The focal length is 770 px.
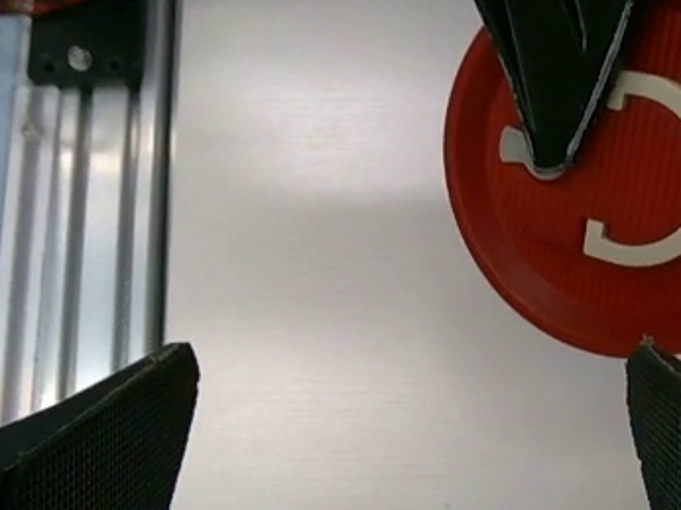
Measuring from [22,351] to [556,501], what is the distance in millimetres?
310

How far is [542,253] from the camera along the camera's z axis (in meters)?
0.23

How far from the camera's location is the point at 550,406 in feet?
1.39

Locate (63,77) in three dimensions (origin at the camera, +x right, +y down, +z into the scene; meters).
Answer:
(-0.169, -0.109, 0.494)

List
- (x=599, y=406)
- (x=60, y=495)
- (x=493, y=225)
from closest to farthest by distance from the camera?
1. (x=60, y=495)
2. (x=493, y=225)
3. (x=599, y=406)

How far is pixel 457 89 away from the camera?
0.24 meters

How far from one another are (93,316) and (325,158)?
0.536 ft

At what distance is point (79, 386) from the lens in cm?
45.0

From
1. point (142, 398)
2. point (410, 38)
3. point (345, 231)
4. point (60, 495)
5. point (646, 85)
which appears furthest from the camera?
point (410, 38)

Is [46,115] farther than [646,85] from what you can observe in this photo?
Yes

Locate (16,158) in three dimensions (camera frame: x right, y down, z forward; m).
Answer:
(-0.196, -0.059, 0.492)

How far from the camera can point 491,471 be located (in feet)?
1.36

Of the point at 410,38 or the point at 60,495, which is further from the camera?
the point at 410,38

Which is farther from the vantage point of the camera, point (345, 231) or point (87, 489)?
point (345, 231)

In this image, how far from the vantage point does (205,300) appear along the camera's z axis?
1.502 feet

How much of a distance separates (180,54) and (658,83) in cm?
37.1

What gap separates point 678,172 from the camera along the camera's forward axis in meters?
0.20

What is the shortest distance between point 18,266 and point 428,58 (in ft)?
0.91

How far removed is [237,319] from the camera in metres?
0.45

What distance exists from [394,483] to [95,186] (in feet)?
0.82

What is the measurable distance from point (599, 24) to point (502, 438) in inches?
10.98

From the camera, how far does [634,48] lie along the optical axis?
0.647 feet

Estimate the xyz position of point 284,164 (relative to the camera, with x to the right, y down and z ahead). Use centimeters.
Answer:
(-3.3, -5.5, 47.7)
